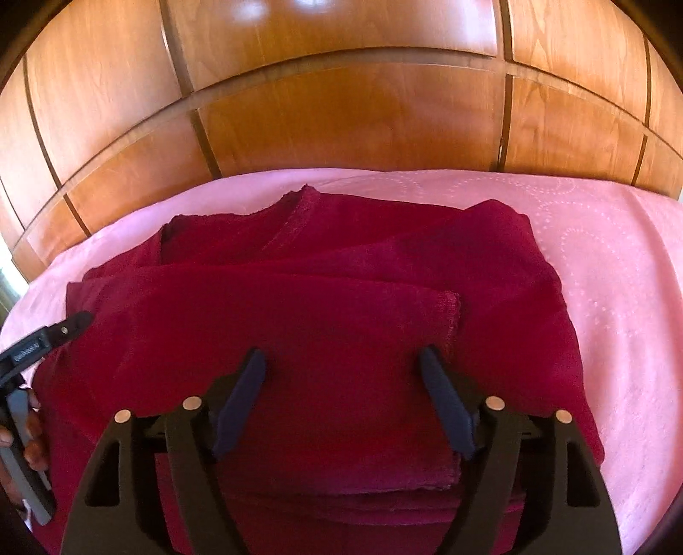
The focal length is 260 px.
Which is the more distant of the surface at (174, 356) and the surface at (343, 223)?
the surface at (343, 223)
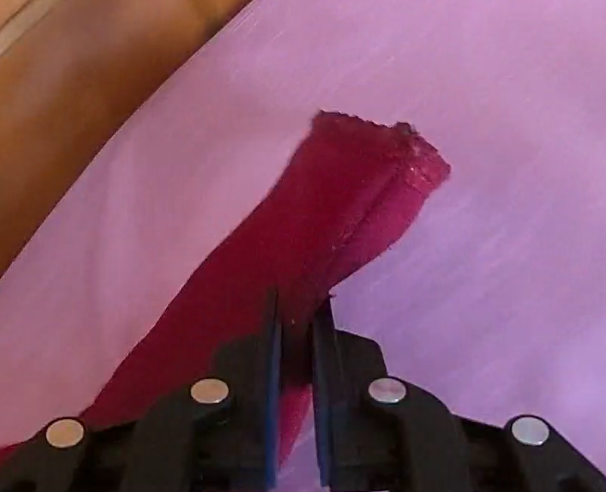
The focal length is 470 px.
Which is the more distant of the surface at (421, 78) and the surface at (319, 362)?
the surface at (421, 78)
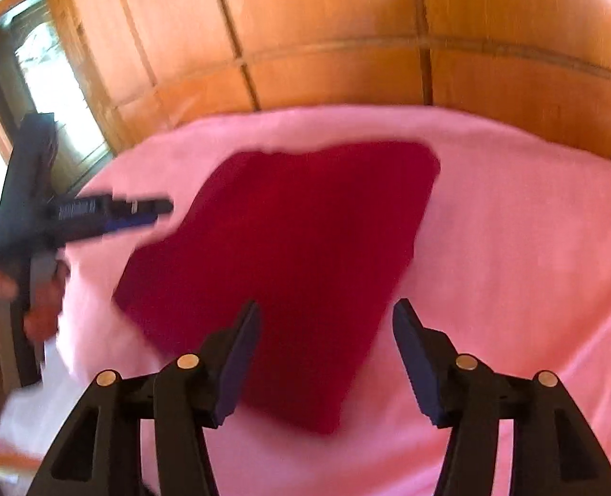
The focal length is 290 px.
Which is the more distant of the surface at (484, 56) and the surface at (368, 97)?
the surface at (368, 97)
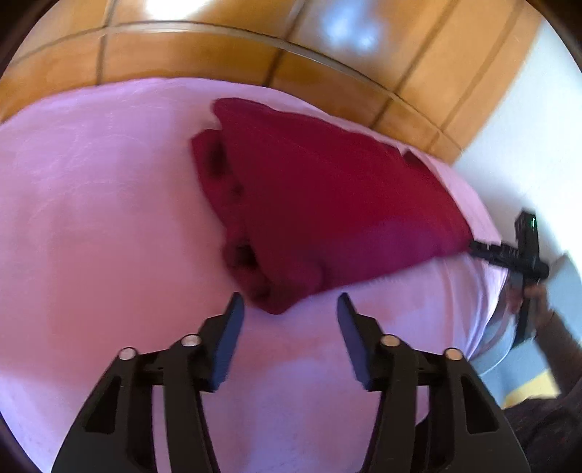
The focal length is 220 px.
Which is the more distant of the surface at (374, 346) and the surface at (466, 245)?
the surface at (466, 245)
